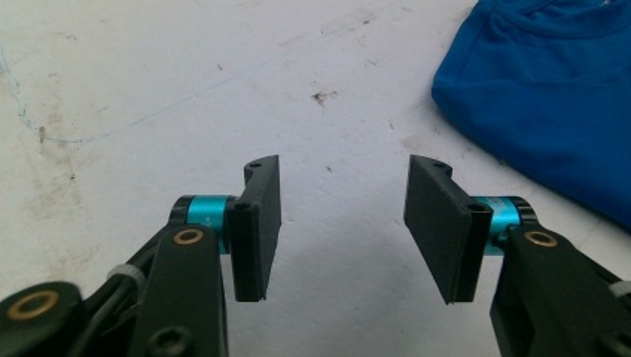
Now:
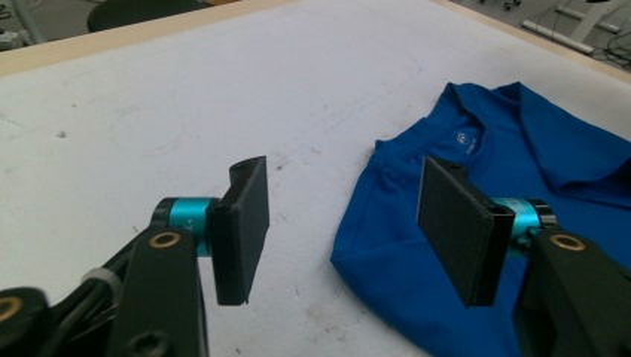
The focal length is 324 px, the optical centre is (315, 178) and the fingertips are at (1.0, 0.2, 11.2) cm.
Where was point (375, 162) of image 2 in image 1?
[482, 8]
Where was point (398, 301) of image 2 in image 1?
[513, 132]
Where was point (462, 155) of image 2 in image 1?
[593, 7]
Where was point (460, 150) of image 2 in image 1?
[591, 4]
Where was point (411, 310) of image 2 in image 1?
[530, 142]
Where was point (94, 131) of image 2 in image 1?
out of view
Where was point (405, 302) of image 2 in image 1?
[523, 135]
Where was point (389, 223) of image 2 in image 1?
[497, 69]
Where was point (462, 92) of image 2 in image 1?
out of view
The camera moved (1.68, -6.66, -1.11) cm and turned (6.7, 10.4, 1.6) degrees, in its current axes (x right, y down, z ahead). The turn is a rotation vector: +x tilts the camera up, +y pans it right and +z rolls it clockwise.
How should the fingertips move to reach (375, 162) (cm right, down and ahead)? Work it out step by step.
In image 1: (482, 8)
Lens distortion: small
Without the rotation = (482, 8) rotated by (-6.7, -10.4, -1.6) degrees = (403, 60)
Parallax in y = 60 - 162 = -102 px
Pixels from centre = 60 - 178 = -118 px
Depth = (focal length * move down - pixels from centre * move ahead) / parallax = (324 * (-6.66) - (-118) * (-1.11)) / (-102) = (-2157.84 - 130.98) / (-102) = -2288.82 / (-102) = 22.4 cm
Right of the camera = (x - centre x) * depth / focal length = (375 - 315) * 22.4 / 324 = 4.1 cm
Down from the camera = (y - centre y) * depth / focal length = (162 - 178) * 22.4 / 324 = -1.1 cm
From the fingertips = (right, down, depth) - fingertips = (4.1, -1.1, 22.4) - (1.0, 0.2, 11.2) = (3.1, -1.3, 11.2) cm
Between the fingers? no
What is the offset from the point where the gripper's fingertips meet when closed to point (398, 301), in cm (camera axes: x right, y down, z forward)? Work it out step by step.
In image 1: (513, 132)
Lens distortion: small
Without the rotation = (513, 132) rotated by (-6.7, -10.4, -1.6) degrees = (437, 168)
Parallax in y = 168 - 301 = -133 px
Pixels from centre = 168 - 178 = -10 px
Depth = (focal length * move down - pixels from centre * move ahead) / parallax = (324 * (-6.66) - (-10) * (-1.11)) / (-133) = (-2157.84 - 11.1) / (-133) = -2168.94 / (-133) = 16.3 cm
Right of the camera = (x - centre x) * depth / focal length = (398 - 315) * 16.3 / 324 = 4.2 cm
Down from the camera = (y - centre y) * depth / focal length = (301 - 178) * 16.3 / 324 = 6.2 cm
From the fingertips = (right, down, depth) - fingertips = (4.2, 6.2, 16.3) - (1.0, 0.2, 11.2) = (3.2, 6.0, 5.1) cm
Between the fingers? no
